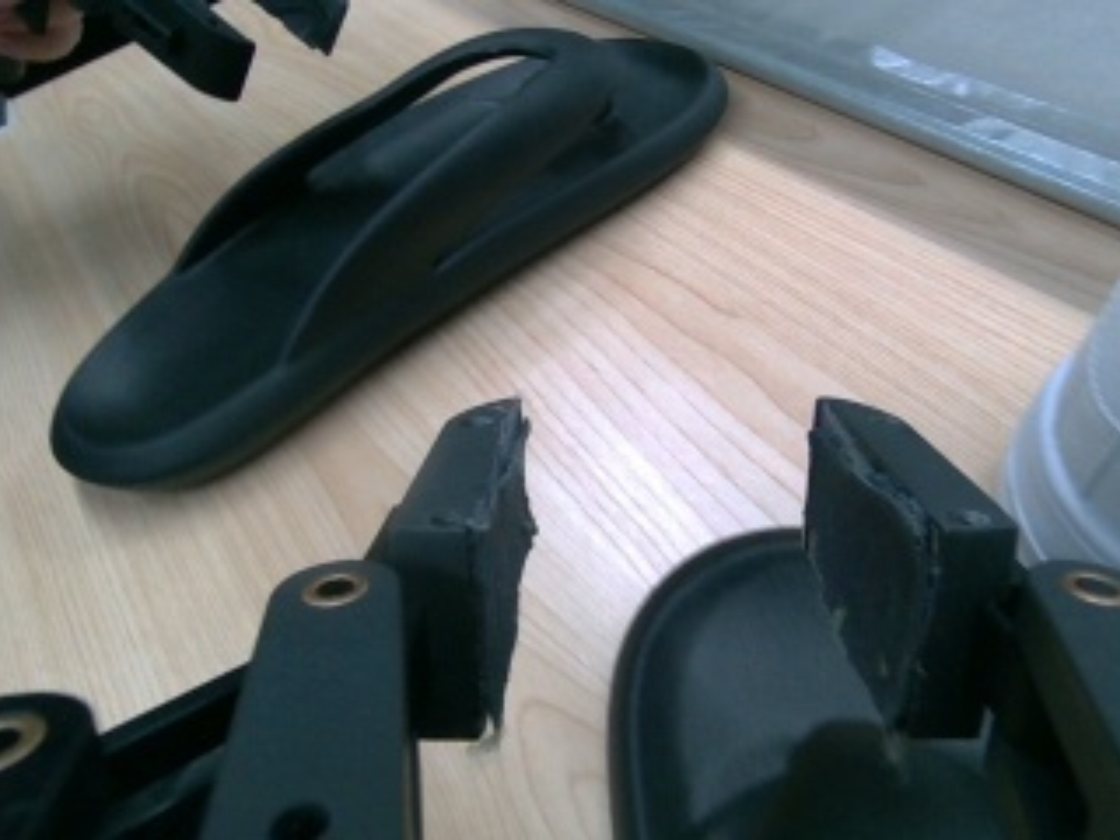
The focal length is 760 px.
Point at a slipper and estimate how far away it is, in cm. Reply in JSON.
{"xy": [432, 187], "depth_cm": 24.3}
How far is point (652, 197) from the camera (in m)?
0.303
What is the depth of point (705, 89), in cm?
31.1
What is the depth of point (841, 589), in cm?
9.3
